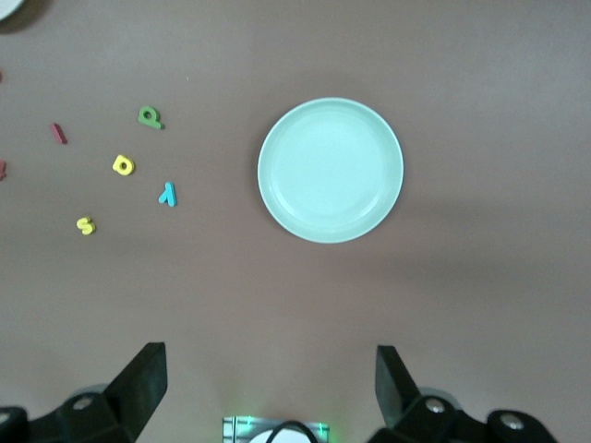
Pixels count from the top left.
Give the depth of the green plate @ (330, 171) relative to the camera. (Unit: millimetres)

508 mm

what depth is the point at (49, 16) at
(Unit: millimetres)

457 mm

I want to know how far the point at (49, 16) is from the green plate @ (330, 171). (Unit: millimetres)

417 mm

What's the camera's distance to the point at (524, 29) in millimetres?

452 mm

